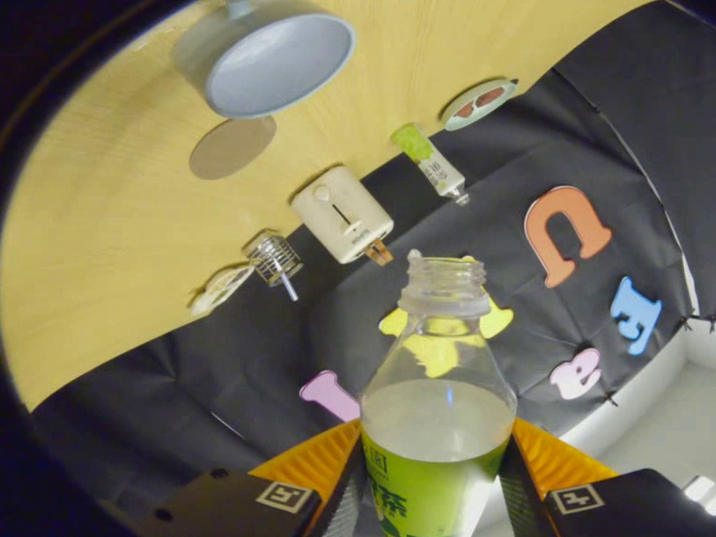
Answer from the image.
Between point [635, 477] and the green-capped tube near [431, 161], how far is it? Roughly 54.5 cm
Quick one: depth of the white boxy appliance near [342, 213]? Roughly 48.8 cm
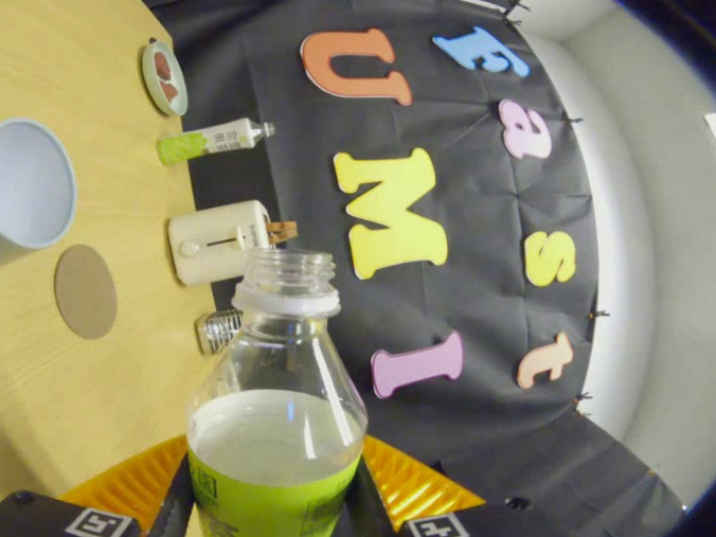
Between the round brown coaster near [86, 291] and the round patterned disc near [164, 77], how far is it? Roughly 56.2 cm
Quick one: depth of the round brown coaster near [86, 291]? Roughly 28.1 cm
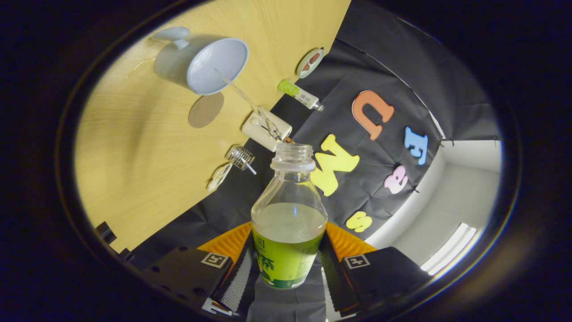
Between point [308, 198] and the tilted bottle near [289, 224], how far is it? Roughly 2.5 cm
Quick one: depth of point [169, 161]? Roughly 29.3 cm
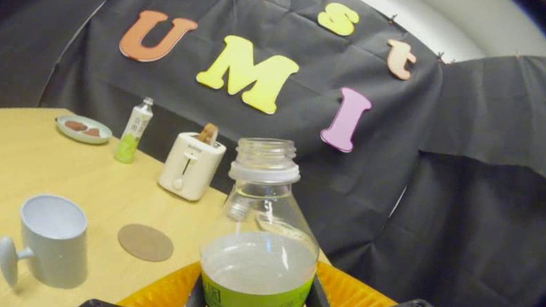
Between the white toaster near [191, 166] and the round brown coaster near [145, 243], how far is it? Roughly 26.3 cm
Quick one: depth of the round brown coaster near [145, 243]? Roughly 29.1 cm
